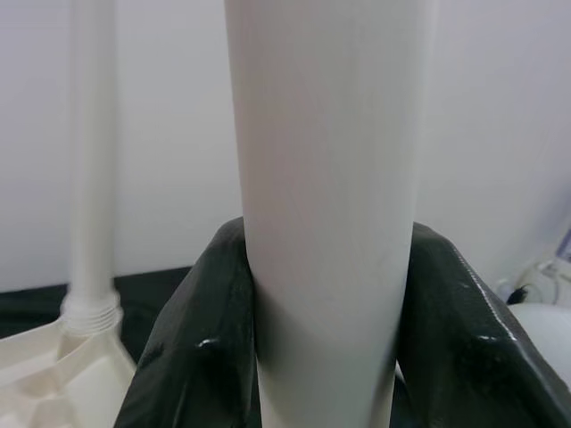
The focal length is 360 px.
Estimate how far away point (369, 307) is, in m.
0.065
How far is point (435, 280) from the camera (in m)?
0.063
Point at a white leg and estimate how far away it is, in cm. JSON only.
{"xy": [327, 70], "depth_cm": 5.4}
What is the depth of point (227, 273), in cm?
6.4
